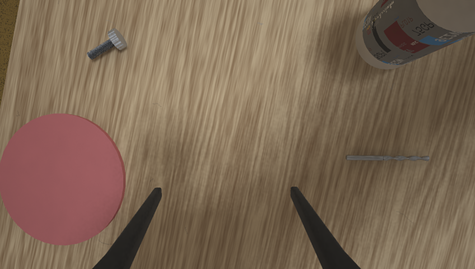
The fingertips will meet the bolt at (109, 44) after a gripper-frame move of 8 centimeters left, 7 centimeters up and 10 centimeters forward.
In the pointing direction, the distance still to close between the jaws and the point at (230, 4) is 10 centimeters.
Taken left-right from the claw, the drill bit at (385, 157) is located 11 centimeters right.
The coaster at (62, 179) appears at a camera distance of 22 centimeters.
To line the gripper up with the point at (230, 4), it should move 0 centimeters right and 9 centimeters up.
